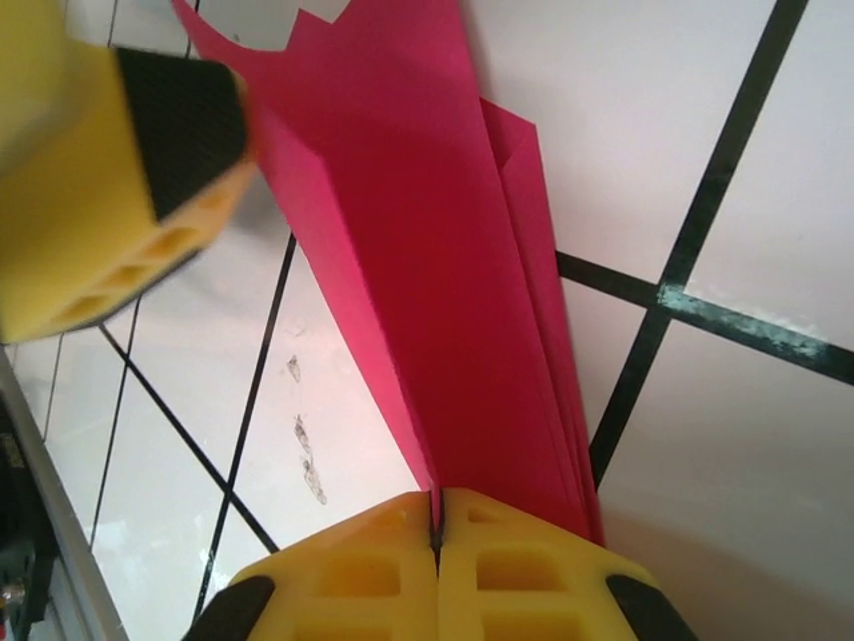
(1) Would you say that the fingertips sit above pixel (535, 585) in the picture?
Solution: yes
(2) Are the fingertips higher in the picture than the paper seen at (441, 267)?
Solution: no
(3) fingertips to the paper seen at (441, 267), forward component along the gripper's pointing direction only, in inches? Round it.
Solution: 1 in
